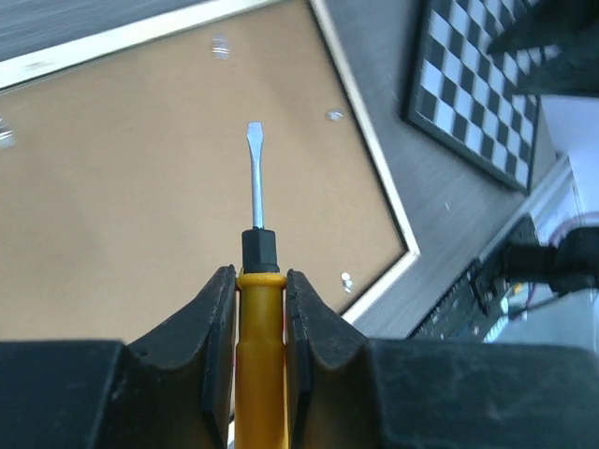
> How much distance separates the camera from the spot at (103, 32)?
294 mm
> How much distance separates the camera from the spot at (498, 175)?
626 mm
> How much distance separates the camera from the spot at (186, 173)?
329 mm
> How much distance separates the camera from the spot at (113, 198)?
292 mm
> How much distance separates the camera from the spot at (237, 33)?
361 mm
